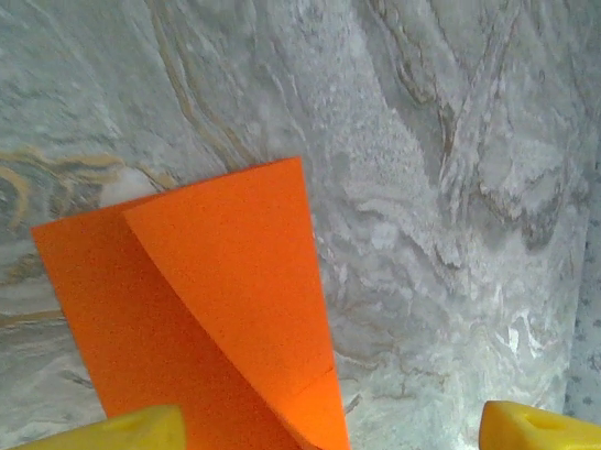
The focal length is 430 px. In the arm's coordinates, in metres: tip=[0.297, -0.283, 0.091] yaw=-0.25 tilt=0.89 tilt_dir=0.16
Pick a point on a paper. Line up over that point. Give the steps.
Paper: pixel (210, 319)
Where the gripper would land: (163, 353)
Offset right in the picture ~ 0.019 m
Offset up in the picture ~ 0.008 m
Picture right, in the arm's axes = (cos(yaw), sin(yaw)) = (cos(-0.25), sin(-0.25)) = (0.969, -0.247)
Picture up, in the arm's axes = (-sin(yaw), cos(yaw)) = (0.247, 0.969)
Move = offset right * picture right + offset up * picture up = 0.019 * (0.969, -0.247) + 0.008 * (0.247, 0.969) = (0.020, 0.003) m
Goal = tip + move = (0.297, -0.283) + (0.020, 0.003) = (0.317, -0.280) m
Distance to move = sqrt(0.020**2 + 0.003**2) = 0.02022 m
Lined up already (within 0.02 m)? 0.02022 >= 0.02, so no
